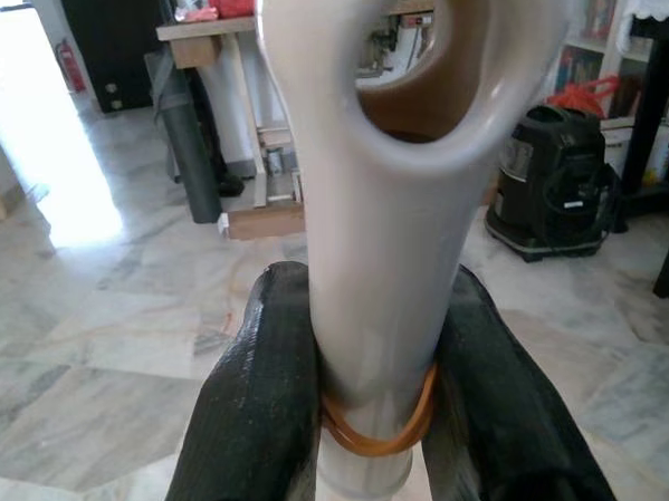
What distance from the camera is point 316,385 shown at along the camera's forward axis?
63 mm

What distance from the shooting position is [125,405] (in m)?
1.06

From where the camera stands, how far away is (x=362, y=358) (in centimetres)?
6.5

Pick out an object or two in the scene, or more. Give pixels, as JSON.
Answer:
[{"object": "cream broom handle", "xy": [400, 265]}, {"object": "black vacuum cleaner", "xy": [555, 176]}, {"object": "orange rubber band", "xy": [374, 447]}]

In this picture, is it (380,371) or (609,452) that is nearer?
(380,371)

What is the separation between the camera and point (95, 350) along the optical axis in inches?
48.20

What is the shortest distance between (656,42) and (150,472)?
63.99 inches

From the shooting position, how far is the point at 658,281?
1207 millimetres

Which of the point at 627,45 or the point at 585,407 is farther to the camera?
the point at 627,45

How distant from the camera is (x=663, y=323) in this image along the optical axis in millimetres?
1126

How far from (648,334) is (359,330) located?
1295 mm

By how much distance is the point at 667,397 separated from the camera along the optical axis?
3.120 feet

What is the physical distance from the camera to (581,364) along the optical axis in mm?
1040

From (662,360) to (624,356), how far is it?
75 millimetres

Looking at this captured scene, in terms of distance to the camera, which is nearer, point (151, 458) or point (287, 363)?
point (287, 363)

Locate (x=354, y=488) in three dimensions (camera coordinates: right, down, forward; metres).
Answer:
(0.004, 0.052, 0.098)

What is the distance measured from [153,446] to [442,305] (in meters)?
1.07

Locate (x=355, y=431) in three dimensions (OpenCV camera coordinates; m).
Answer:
(0.004, 0.030, 0.075)
